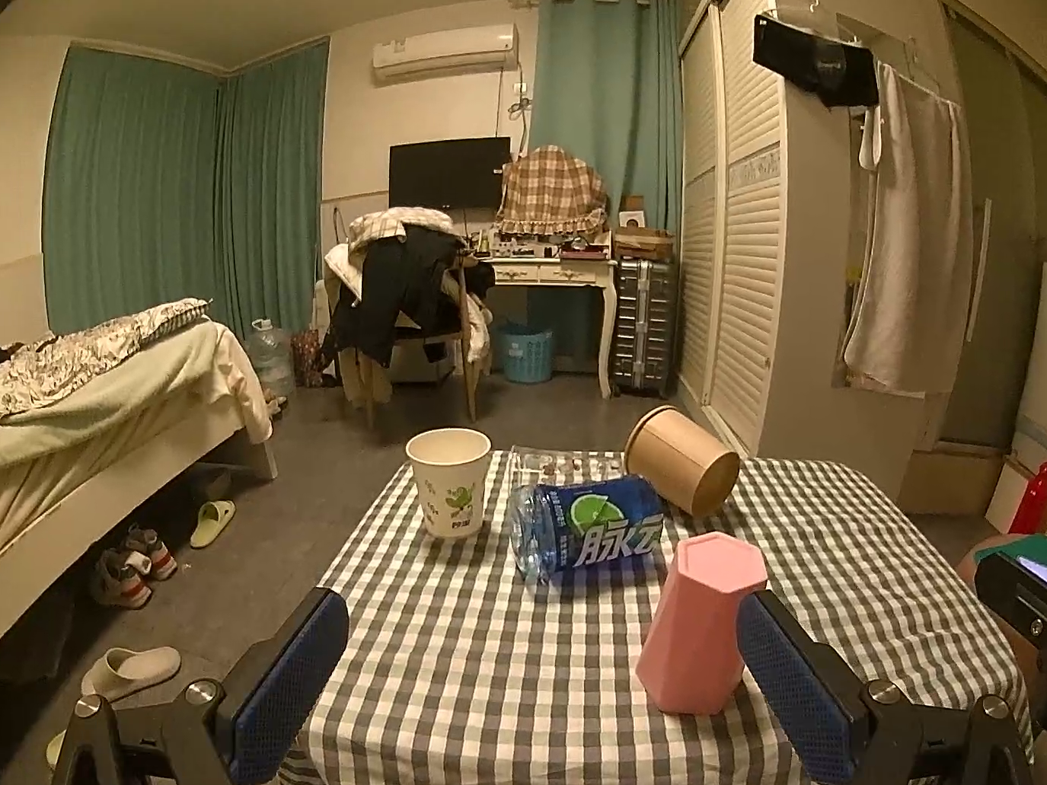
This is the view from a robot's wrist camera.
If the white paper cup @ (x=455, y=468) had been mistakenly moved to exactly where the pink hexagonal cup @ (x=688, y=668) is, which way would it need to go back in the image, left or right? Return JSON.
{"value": "left"}
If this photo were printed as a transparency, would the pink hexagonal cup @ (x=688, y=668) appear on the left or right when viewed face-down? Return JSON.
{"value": "left"}
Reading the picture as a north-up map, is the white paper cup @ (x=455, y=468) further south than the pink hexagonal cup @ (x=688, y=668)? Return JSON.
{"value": "no"}
